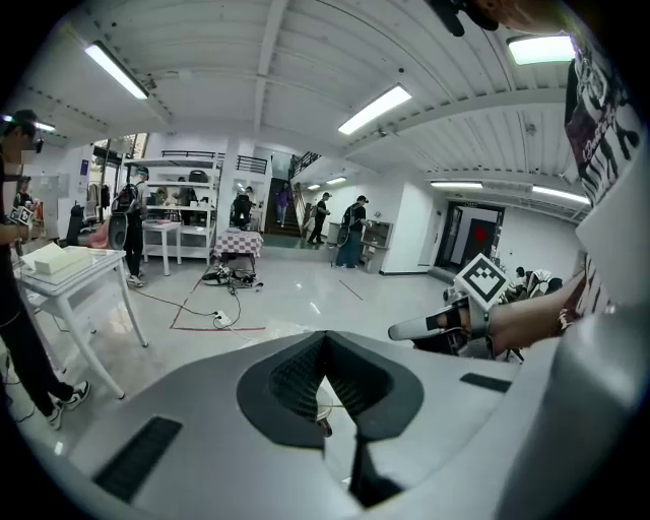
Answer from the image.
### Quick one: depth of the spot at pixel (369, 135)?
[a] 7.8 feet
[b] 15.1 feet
[a]

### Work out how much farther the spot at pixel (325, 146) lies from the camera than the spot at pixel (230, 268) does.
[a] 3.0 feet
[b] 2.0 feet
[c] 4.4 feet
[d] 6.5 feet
[a]

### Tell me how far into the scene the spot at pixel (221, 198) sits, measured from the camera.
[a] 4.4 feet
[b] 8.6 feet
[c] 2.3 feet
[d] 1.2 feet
[b]

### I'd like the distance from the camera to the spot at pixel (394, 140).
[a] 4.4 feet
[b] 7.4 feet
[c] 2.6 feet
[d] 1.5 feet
[b]

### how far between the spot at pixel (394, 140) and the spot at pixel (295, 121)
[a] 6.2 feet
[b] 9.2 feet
[a]

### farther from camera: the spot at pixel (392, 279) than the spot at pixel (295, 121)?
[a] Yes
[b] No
[a]

